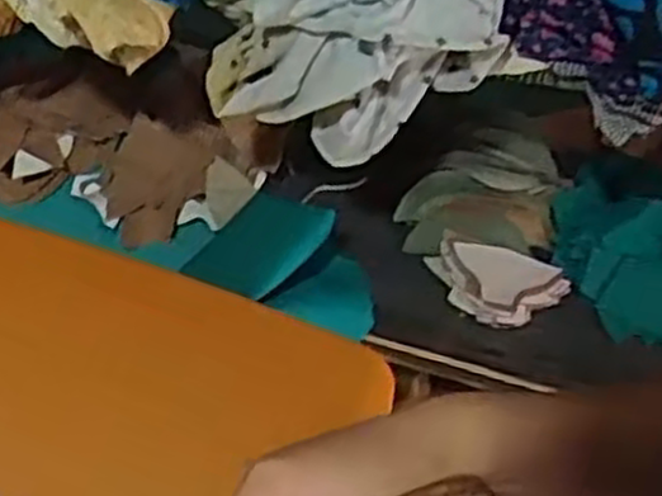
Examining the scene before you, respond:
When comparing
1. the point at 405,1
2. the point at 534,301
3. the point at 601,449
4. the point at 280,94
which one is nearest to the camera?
the point at 601,449

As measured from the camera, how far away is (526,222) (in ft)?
2.749

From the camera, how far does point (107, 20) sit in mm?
601

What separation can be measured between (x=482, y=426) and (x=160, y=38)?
1.220 ft

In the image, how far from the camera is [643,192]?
86.1 cm

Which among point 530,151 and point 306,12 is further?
point 530,151

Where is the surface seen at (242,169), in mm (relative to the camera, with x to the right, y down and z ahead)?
(-80, -71, 845)

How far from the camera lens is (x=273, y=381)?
24.79 inches

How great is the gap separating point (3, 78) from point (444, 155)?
1.370ft

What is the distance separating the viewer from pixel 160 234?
2.702 ft

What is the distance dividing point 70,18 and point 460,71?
26.1cm

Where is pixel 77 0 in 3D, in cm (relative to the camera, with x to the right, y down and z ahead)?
(-16.5, -16.2, 59.7)

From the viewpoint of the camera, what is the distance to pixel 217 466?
60.4 cm

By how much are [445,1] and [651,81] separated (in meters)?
0.129

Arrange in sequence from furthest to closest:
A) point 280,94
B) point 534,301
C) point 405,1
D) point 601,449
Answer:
point 534,301, point 280,94, point 405,1, point 601,449

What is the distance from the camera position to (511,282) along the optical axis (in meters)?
0.806

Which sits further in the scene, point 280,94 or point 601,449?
point 280,94

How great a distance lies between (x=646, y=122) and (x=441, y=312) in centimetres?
24.3

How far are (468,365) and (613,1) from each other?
0.324 metres

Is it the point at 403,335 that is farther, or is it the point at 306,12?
the point at 403,335

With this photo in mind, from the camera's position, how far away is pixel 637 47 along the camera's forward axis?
0.593 metres

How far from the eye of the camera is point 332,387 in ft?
2.114

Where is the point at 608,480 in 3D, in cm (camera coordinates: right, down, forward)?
(10.7, 9.0, 39.1)
